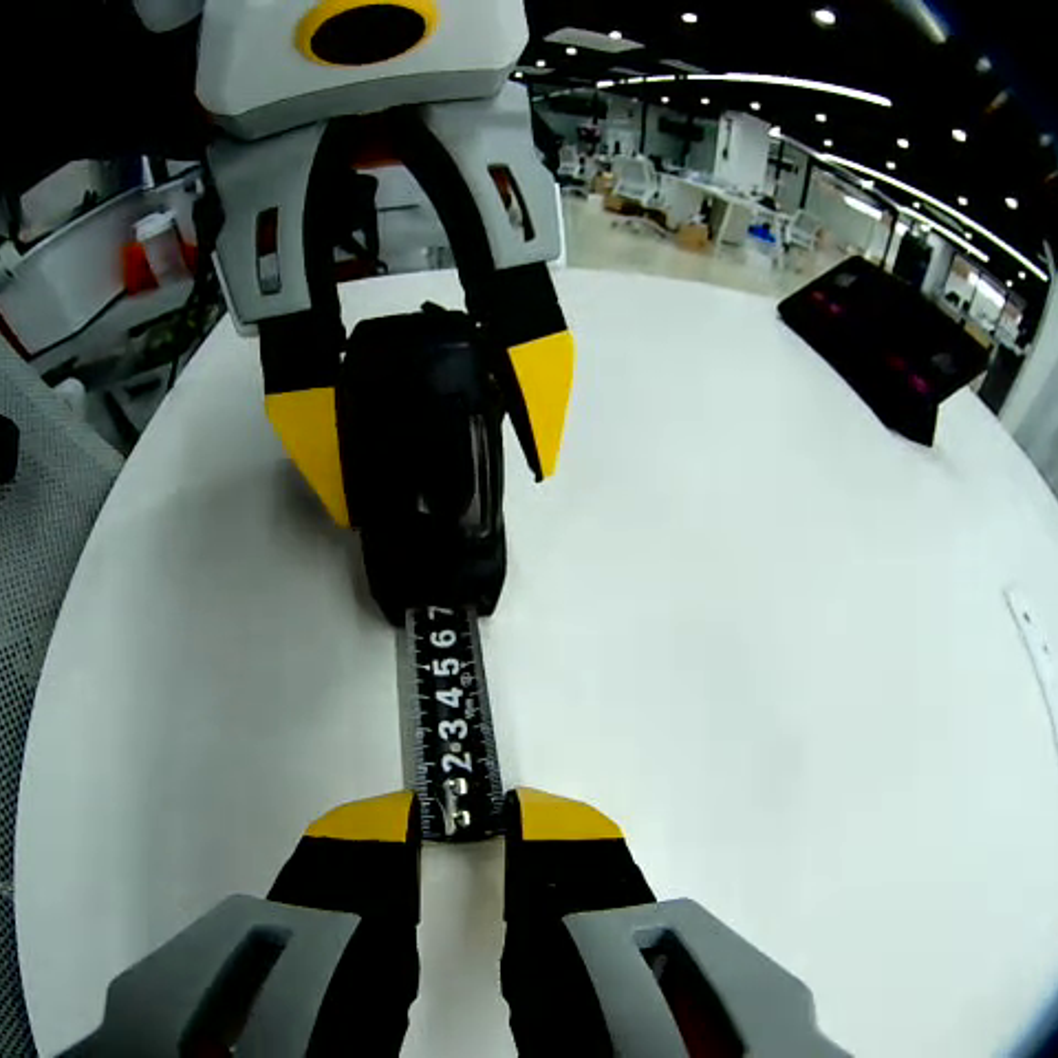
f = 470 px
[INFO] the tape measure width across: 0.023 m.
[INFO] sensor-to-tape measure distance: 0.123 m.
